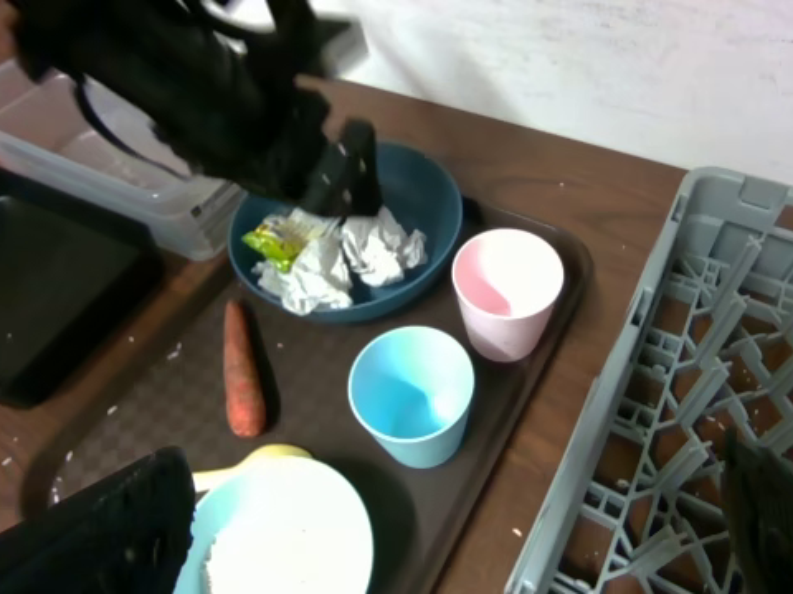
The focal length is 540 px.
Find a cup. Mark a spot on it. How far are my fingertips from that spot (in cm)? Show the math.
Where the fingertips would meet: at (444, 491), depth ≈ 9.5 cm
Cup: at (508, 271), depth ≈ 39.9 cm
Forward = object depth - fingertip depth = 39.9 - 9.5 = 30.4 cm
Right of the fingertips ≈ 4.6 cm
Down from the fingertips ≈ -5.2 cm
Distance = √(forward² + right² + down²) = √(30.4² + 4.6² + (-5.2)²) = 31.2 cm
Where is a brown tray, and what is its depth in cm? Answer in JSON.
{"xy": [170, 410], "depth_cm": 41.5}
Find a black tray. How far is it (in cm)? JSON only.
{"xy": [42, 264], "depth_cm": 51.5}
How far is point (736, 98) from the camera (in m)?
0.464
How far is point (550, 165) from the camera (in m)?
0.553
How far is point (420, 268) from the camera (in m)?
0.459
